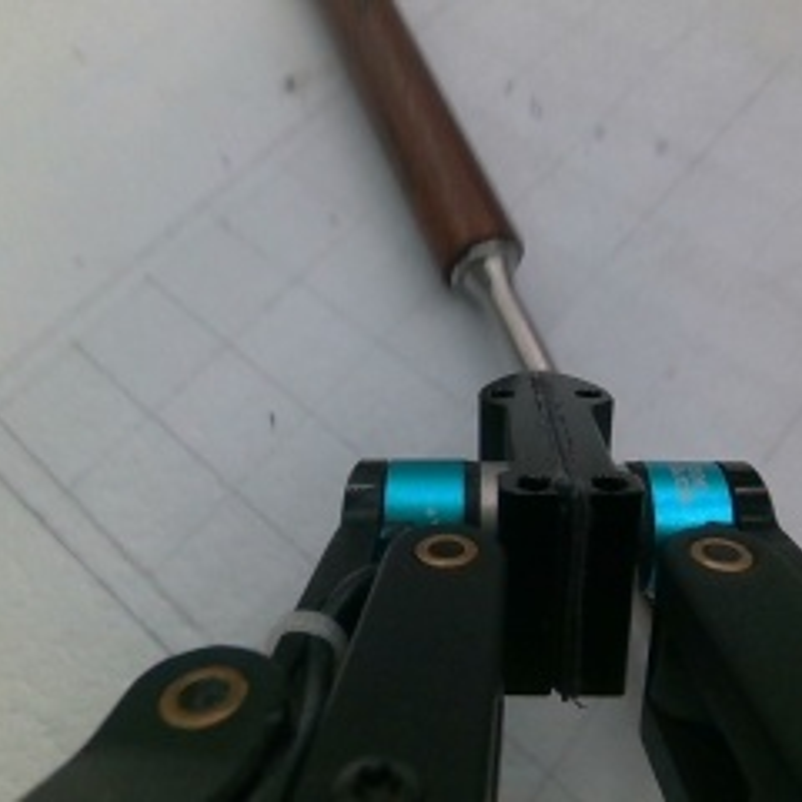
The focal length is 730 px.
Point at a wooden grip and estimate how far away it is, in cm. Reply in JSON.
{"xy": [449, 192], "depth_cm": 14.2}
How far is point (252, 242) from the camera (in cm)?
15.4
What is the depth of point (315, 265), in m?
0.151
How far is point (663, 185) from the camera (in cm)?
15.8
